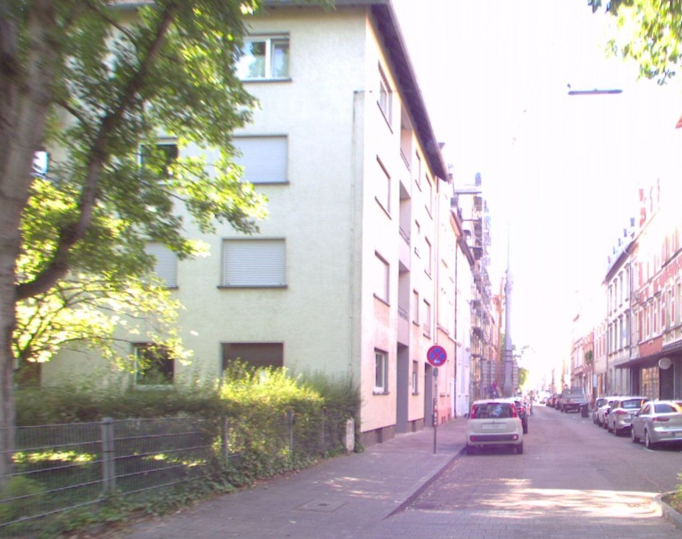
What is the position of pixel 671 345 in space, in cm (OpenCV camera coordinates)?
(1668, 351, 2797)

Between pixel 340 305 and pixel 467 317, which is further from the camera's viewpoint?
pixel 467 317

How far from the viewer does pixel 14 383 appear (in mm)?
7356

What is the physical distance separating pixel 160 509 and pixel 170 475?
1151 mm

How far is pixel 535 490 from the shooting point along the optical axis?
9.24 metres

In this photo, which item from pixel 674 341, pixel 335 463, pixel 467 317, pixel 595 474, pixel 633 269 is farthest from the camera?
pixel 467 317

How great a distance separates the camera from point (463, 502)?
8.57m

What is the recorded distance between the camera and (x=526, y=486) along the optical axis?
972cm

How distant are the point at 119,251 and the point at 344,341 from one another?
27.7 feet

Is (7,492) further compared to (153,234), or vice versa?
(153,234)

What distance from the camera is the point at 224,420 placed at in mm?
9399

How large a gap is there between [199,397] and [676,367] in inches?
962

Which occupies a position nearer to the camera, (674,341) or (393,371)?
(393,371)

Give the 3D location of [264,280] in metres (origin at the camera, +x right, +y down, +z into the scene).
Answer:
(-1.88, 0.37, 17.48)

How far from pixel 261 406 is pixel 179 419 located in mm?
2082

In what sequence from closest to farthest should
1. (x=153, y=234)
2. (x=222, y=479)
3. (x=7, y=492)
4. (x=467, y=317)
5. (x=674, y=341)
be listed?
(x=7, y=492)
(x=153, y=234)
(x=222, y=479)
(x=674, y=341)
(x=467, y=317)

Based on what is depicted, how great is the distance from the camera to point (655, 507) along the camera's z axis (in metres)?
6.86

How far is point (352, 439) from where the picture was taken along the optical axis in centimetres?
1512

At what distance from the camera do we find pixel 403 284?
76.6 ft

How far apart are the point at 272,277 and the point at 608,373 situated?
140 ft

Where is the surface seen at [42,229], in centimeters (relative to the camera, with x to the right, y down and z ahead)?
(-339, -37, 855)

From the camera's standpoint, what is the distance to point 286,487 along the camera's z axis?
368 inches

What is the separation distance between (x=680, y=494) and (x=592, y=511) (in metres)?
1.45
